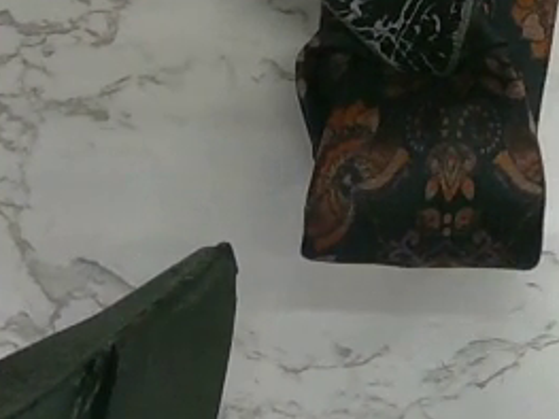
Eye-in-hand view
Question: Give me the depth of the spot at pixel (407, 373). No need to be exact. Answer in a sentence.
Answer: Its depth is about 19 cm.

Question: What's the z-distance of the spot at pixel (358, 209) from the camera? No need to be exact. Answer in a sentence.
Answer: That's 15 cm.

Question: Where along the depth axis is the spot at pixel (351, 211), counting from the camera? No need to be exact. Answer in a sentence.
Answer: The spot at pixel (351, 211) sits about 15 cm away.

